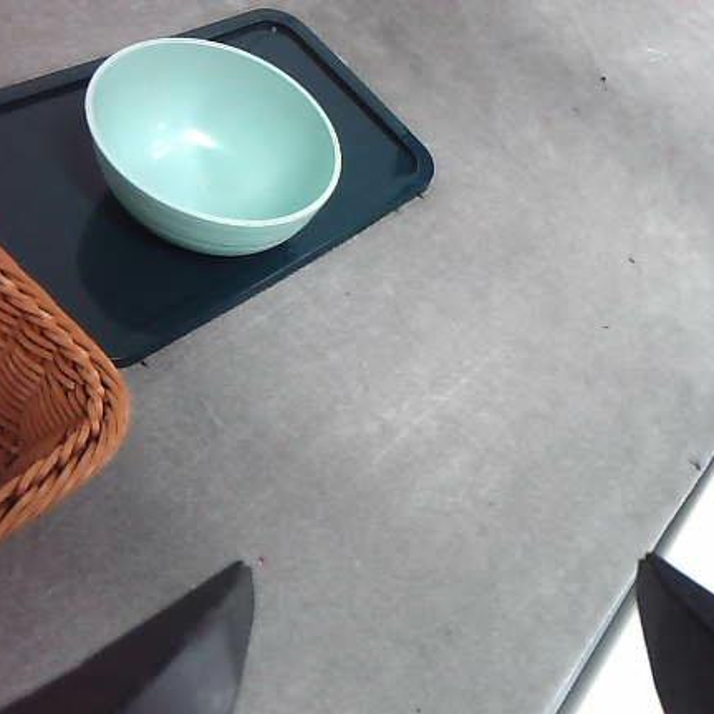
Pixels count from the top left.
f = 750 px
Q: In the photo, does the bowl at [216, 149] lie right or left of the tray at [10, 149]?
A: right
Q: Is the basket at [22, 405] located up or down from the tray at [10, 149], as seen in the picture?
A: down
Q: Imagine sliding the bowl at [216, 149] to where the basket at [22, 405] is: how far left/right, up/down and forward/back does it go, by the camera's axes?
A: left 1.5 inches, then down 5.7 inches, then back 5.1 inches
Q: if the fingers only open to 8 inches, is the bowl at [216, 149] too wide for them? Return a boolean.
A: false
